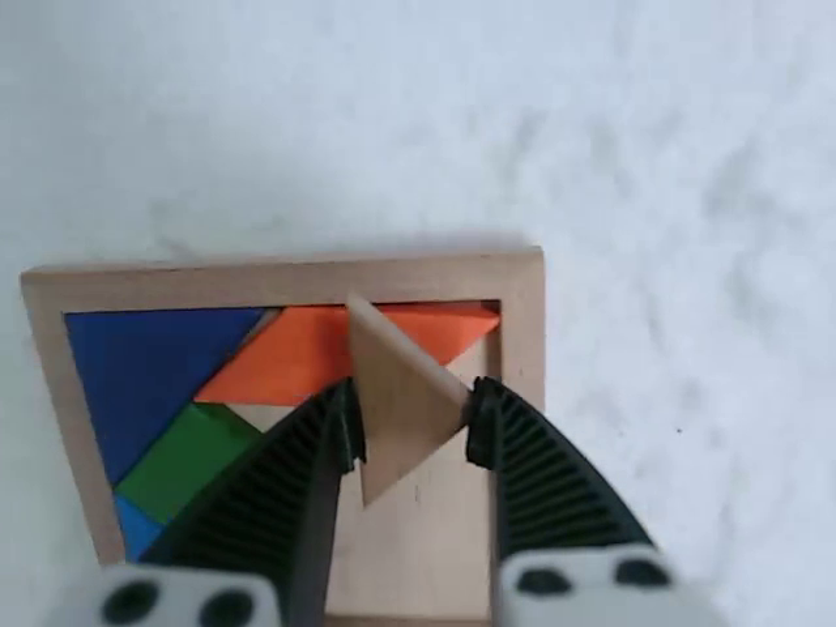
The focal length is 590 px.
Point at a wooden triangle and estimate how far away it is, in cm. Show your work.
Pixel: (389, 412)
Edges: (359, 399), (468, 390)
Size in the image = √((468 − 359)² + (399 − 390)²) = 109 px
Actual size ≈ 2.3 cm
Distance = focal length × actual size / size in the image = 590 × 2.3 / 109 = 12.4 cm
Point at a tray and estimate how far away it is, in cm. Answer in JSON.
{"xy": [521, 328], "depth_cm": 13.0}
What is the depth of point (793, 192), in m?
0.121
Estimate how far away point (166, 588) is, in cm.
7.4
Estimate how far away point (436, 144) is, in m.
0.124
